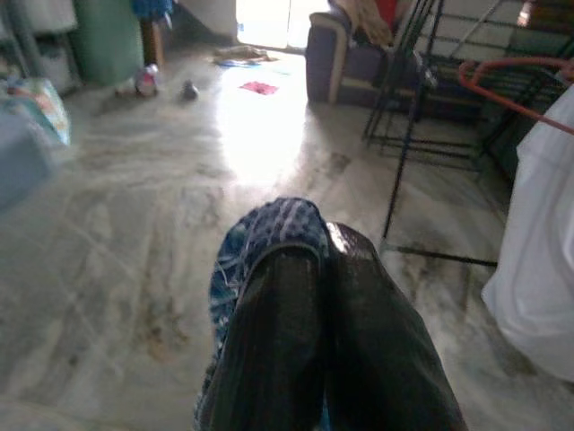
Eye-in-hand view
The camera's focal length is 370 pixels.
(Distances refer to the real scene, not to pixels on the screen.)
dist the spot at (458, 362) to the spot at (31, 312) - 101.8 cm
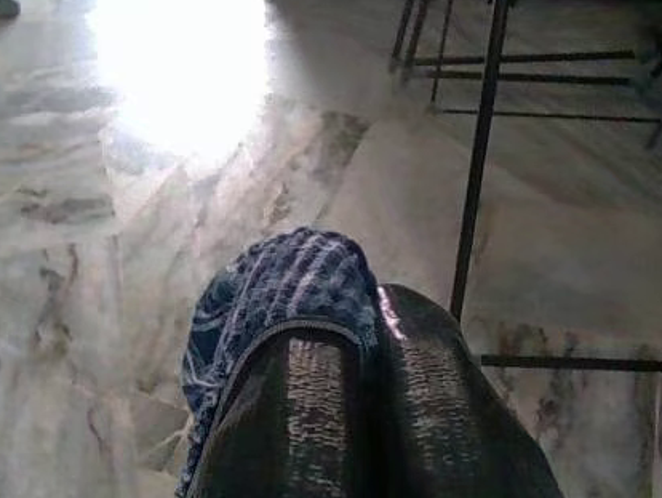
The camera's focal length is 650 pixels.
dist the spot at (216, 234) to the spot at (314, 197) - 17.7 cm
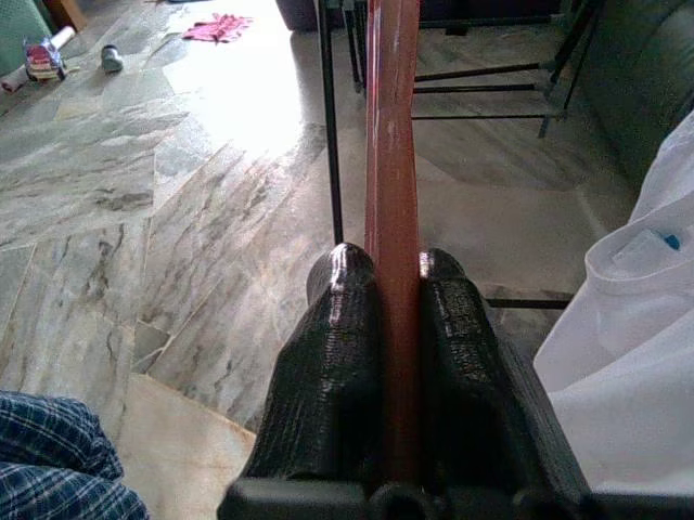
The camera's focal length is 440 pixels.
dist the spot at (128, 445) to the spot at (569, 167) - 104.5 cm
